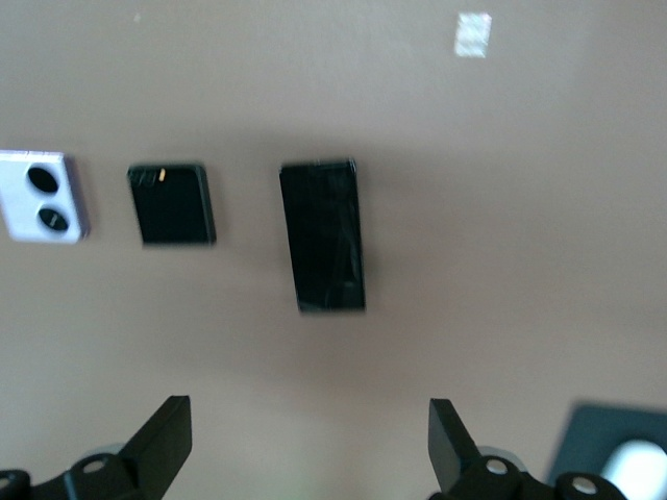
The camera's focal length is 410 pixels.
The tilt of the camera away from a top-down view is 23°.
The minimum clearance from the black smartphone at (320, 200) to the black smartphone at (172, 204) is 72 mm.
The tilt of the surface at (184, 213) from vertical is 89°.
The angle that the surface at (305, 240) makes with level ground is 1°.
